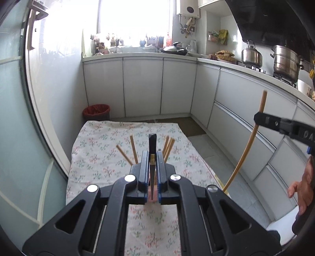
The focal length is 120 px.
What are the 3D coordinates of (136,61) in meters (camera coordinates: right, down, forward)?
(-0.150, -0.592, 1.028)

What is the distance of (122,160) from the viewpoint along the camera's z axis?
520 mm

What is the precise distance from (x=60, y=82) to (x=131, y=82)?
69.5 cm

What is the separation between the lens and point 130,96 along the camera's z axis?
1197 millimetres

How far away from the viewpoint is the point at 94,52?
1.16 m

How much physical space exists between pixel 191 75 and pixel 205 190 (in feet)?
4.45

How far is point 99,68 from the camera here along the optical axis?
972mm

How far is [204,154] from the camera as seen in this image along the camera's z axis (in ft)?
3.22

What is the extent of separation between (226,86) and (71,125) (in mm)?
1221

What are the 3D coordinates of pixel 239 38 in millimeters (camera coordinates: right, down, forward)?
(1081, -1077, 912)

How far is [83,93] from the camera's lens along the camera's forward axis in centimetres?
98.6

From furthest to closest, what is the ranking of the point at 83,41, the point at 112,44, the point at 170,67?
the point at 112,44, the point at 170,67, the point at 83,41

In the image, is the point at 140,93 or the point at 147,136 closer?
the point at 147,136

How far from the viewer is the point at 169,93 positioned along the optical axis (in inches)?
50.61

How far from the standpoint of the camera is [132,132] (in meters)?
0.69

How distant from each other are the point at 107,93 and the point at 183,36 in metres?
1.38

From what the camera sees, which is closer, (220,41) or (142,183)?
(142,183)
